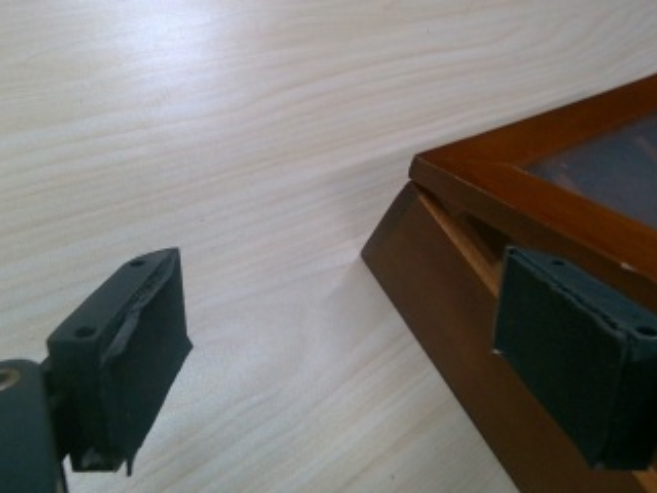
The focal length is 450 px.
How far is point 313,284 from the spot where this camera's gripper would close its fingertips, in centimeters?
7.7

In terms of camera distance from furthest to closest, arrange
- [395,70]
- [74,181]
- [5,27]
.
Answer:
1. [395,70]
2. [5,27]
3. [74,181]

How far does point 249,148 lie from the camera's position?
219 millimetres

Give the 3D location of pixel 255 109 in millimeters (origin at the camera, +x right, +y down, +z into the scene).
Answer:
(-39, -72, 234)

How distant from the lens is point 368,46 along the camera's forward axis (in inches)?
11.51

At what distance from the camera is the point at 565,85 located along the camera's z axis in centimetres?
33.5

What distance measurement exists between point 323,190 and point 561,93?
21.7cm

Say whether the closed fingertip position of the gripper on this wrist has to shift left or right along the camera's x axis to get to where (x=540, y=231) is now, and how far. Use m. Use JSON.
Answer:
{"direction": "right", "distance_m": 0.052}

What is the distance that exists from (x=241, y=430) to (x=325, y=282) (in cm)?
6.9

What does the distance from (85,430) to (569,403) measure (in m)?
0.079

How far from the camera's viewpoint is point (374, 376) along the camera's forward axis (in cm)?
17.7

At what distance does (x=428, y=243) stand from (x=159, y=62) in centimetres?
17.3

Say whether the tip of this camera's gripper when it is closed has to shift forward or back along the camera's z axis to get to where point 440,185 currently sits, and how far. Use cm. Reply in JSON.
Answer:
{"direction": "forward", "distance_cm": 3.7}

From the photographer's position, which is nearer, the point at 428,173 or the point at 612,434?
the point at 612,434

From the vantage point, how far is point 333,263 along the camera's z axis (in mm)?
198

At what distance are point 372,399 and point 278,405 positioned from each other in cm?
3.7

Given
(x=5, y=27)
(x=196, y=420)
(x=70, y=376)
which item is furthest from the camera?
(x=5, y=27)

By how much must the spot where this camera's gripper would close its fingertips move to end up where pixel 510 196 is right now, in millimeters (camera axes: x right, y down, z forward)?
(50, -22, 17)

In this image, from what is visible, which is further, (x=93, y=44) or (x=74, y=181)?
(x=93, y=44)

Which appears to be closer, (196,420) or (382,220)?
(196,420)

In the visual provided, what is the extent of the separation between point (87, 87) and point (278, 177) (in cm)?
10.4

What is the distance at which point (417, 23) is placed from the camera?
12.76 inches

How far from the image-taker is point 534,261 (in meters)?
0.090

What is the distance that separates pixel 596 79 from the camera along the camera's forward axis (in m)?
0.353

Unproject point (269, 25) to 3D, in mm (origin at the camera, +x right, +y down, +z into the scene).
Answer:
(-37, -138, 276)

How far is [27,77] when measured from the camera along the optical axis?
203mm

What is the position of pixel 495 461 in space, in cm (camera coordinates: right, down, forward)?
(6.3, 8.2, 17.4)
